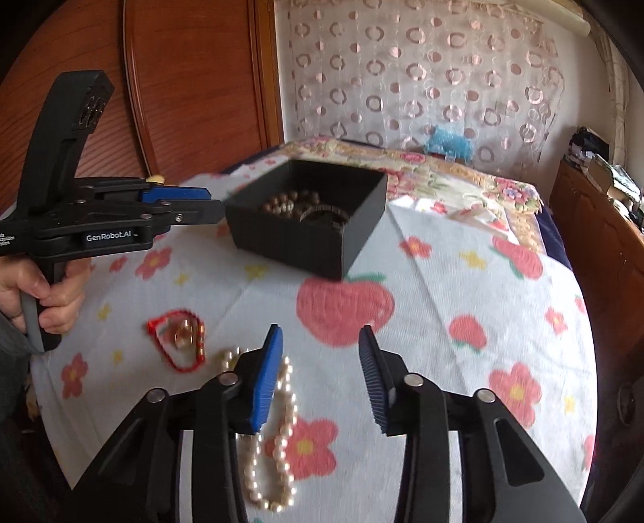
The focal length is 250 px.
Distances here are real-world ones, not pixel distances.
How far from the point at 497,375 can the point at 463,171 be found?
124.4 centimetres

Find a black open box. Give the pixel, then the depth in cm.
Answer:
(282, 241), 21.4 cm

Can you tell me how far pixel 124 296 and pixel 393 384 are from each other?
283 mm

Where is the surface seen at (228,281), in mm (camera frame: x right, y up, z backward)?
(-87, -10, -223)

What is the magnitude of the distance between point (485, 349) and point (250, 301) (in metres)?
0.197

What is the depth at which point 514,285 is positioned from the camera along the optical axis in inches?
7.75

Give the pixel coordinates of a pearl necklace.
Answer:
[281, 435]

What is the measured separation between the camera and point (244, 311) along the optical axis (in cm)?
19.8

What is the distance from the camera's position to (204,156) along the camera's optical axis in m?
0.948

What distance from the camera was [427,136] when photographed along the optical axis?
5.412 ft

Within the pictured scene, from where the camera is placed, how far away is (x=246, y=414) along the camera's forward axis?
64mm

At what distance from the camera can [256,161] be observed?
41.85 inches

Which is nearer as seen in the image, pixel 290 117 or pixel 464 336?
pixel 464 336

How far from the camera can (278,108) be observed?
1957 millimetres

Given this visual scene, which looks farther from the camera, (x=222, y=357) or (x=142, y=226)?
(x=222, y=357)

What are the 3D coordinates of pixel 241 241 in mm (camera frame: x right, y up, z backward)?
(-81, 30, -245)

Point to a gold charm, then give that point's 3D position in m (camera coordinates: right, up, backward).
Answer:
(179, 338), at (-0.117, -0.056, -0.176)

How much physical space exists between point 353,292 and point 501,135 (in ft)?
6.614

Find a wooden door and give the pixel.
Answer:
[193, 81]

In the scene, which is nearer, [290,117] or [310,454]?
[310,454]

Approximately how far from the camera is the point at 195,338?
0.177 meters

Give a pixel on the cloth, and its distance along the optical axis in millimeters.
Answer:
(463, 282), 207 millimeters
